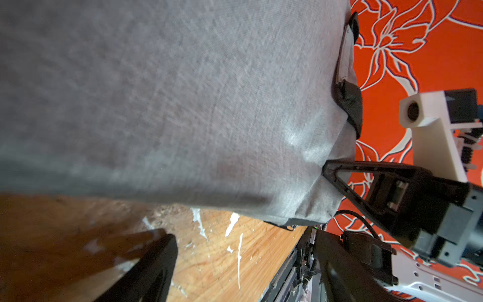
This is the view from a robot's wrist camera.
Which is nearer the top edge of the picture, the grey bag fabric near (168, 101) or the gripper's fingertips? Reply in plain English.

The grey bag fabric near (168, 101) is closer to the top edge than the gripper's fingertips.

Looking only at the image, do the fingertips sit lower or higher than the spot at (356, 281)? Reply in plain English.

In the image, the fingertips appear higher than the spot at (356, 281).

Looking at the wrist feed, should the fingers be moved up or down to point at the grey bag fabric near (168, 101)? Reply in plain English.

That's a move up.

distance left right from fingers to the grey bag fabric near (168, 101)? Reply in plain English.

2.6 cm to the left to line up with the grey bag fabric near (168, 101).

